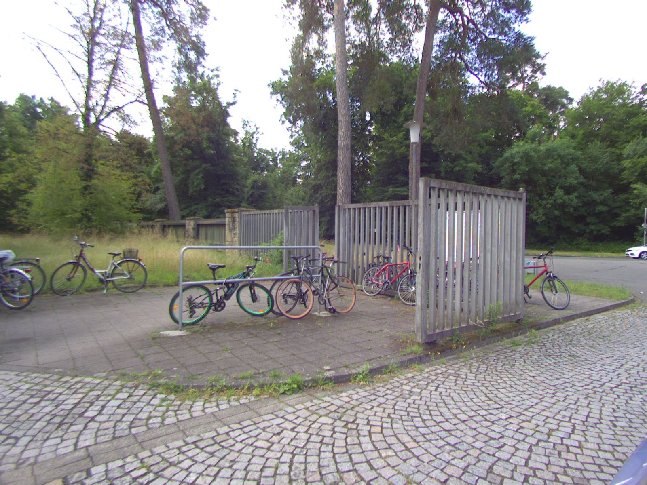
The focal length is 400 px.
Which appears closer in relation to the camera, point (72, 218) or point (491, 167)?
point (72, 218)

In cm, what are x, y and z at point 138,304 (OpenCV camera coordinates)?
(-337, 110, 750)

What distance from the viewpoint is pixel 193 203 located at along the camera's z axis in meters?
48.8

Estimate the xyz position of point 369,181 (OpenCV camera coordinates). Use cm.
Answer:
(548, -689, 4680)

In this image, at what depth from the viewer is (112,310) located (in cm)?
700

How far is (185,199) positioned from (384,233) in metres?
43.6

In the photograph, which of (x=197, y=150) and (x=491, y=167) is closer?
(x=491, y=167)

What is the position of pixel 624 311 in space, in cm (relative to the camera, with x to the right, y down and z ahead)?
(664, 146, 862)

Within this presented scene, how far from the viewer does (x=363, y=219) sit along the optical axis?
33.2 ft

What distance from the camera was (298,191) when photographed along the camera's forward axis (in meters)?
46.0

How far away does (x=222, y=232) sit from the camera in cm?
1853

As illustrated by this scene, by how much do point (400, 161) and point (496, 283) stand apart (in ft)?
115

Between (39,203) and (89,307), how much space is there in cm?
2227

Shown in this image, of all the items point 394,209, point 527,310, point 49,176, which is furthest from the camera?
point 49,176

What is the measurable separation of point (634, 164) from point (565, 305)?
127ft

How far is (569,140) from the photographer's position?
39541mm

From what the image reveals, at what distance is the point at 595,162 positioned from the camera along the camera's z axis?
41166mm

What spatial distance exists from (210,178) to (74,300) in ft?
144

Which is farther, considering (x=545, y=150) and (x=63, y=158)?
(x=545, y=150)

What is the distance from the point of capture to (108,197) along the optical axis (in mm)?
29211

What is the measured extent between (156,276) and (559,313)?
9129mm

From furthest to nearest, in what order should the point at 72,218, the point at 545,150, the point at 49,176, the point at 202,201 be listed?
1. the point at 202,201
2. the point at 545,150
3. the point at 72,218
4. the point at 49,176

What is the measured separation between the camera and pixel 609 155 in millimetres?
41046
